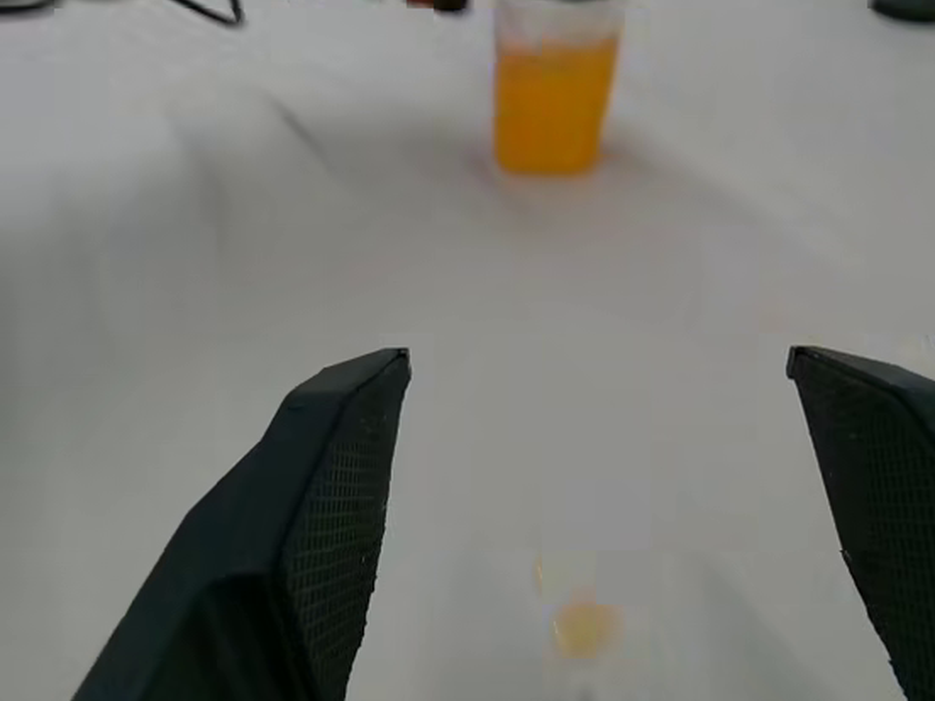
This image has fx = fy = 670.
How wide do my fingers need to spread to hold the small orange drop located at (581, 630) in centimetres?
Close to 1.8 centimetres.

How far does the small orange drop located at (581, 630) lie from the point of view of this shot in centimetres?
18.3 centimetres or so.

